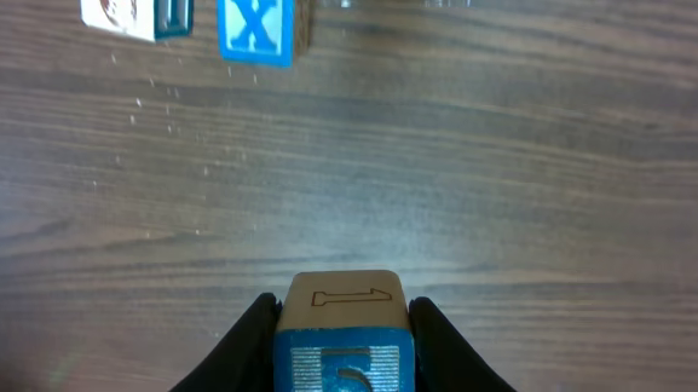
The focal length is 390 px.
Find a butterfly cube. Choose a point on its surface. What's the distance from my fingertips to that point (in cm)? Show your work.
Where the fingertips would meet: at (356, 316), depth: about 9.5 cm
Butterfly cube: at (342, 335), depth: about 7.4 cm
Ahead = object depth - fingertip depth = 7.4 - 9.5 = -2.1 cm
Right of the fingertips: about -0.2 cm
Down from the fingertips: about -0.4 cm
Distance = sqrt(ahead^2 + right^2 + down^2) = sqrt((-2.1)^2 + (-0.2)^2 + (-0.4)^2) = 2.1 cm
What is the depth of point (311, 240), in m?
0.23
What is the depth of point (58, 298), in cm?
26.6
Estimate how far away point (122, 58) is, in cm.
19.3
